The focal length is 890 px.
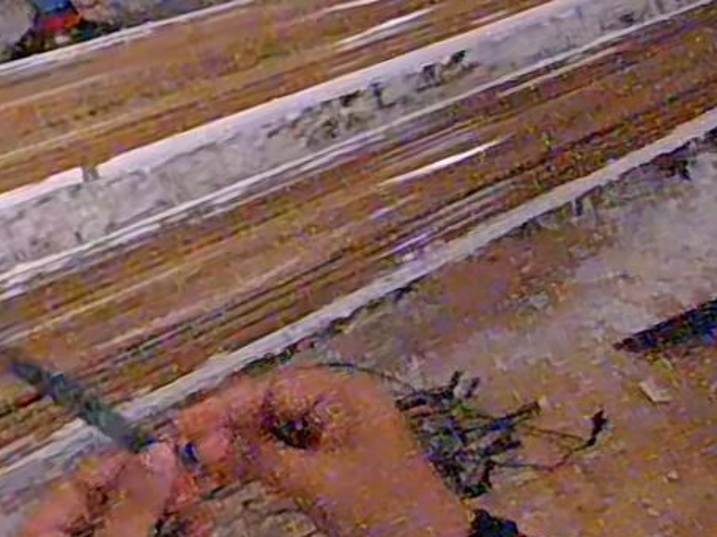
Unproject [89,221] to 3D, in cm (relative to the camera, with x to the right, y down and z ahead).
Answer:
(-17.2, -3.2, 63.2)

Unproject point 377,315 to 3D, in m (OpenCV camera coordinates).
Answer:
(0.014, 0.030, 0.584)

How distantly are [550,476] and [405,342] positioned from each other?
0.129m

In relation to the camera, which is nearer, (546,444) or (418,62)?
(546,444)

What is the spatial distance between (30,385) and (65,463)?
4.8cm

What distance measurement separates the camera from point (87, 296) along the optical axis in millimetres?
549

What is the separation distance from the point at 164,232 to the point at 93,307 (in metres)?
0.065

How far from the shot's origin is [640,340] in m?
0.565

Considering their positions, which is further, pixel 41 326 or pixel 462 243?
pixel 462 243

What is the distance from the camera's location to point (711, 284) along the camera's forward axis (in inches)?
23.15

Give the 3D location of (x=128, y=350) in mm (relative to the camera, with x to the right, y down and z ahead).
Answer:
(-123, 45, 530)

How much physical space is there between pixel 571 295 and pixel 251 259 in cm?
21.0

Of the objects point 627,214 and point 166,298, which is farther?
point 627,214

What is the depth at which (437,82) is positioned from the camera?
73.8 centimetres

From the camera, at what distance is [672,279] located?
0.602 meters

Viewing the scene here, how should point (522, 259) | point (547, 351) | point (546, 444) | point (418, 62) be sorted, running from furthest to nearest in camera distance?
point (418, 62) > point (522, 259) > point (547, 351) > point (546, 444)

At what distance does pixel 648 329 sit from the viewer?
569mm

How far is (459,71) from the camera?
29.31 inches

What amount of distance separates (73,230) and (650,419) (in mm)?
391

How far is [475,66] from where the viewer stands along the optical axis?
0.764 m

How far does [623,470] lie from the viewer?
0.497 meters

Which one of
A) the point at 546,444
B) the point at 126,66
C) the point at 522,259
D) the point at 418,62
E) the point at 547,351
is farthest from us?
the point at 126,66

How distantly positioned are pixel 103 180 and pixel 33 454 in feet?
0.667
